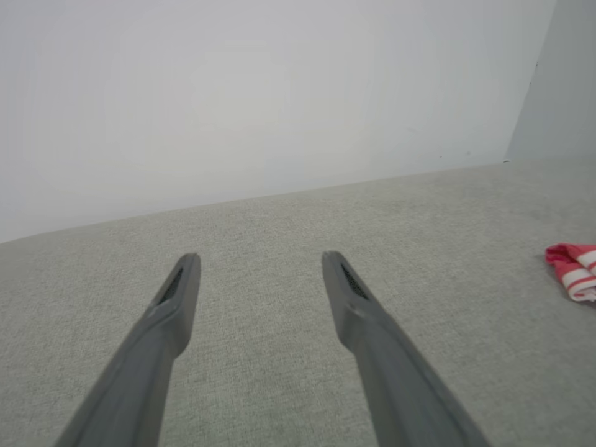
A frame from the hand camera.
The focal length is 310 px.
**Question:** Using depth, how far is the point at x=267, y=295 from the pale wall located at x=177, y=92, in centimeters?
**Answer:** approx. 37.8 cm

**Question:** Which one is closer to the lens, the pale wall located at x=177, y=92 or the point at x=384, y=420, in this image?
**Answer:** the point at x=384, y=420

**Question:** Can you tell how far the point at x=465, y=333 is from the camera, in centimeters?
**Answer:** approx. 21.8 cm

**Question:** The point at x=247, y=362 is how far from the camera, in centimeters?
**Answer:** approx. 19.9 cm

